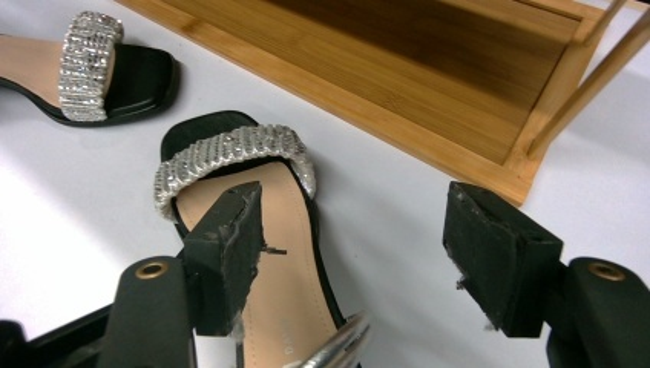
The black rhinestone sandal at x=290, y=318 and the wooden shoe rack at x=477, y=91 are 22.3 cm apart.
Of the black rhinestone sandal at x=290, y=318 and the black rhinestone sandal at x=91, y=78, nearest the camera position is the black rhinestone sandal at x=290, y=318.
